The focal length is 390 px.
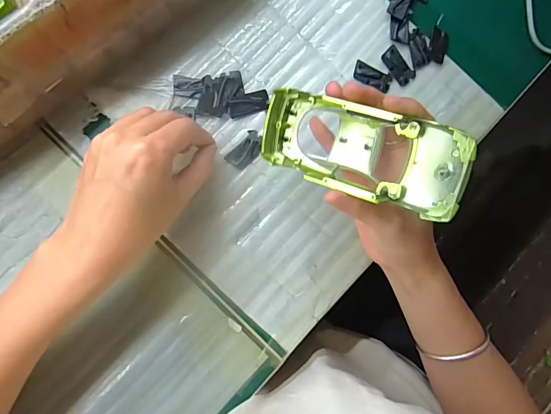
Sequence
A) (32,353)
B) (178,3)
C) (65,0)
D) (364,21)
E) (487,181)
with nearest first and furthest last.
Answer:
(65,0)
(32,353)
(178,3)
(364,21)
(487,181)

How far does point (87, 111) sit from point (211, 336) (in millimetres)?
205

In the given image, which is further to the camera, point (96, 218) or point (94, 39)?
point (94, 39)

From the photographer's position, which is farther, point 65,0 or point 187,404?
point 187,404

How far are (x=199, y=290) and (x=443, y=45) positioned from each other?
11.52 inches

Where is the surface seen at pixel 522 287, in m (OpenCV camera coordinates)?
(0.417, 0.133, 0.649)

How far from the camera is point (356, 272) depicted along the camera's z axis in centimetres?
31.8

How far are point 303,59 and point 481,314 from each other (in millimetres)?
583

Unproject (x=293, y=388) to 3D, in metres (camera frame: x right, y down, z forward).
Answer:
(0.015, 0.139, 0.313)

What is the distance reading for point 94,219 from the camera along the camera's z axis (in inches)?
9.36

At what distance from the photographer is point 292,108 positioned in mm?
272

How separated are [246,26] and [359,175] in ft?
0.56

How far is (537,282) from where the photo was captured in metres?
0.63

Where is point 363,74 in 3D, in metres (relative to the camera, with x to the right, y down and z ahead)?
(0.075, -0.114, 0.325)

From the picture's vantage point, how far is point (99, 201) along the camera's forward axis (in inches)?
9.32

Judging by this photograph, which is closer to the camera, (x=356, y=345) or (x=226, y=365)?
(x=226, y=365)

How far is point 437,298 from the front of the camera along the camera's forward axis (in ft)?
0.96

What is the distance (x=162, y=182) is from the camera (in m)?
0.24

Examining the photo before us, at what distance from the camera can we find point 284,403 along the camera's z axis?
0.29 meters

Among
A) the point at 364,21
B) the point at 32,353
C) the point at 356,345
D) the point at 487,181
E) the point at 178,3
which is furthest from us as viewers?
the point at 487,181

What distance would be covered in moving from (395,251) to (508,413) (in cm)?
17.3

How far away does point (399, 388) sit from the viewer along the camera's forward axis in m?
0.39
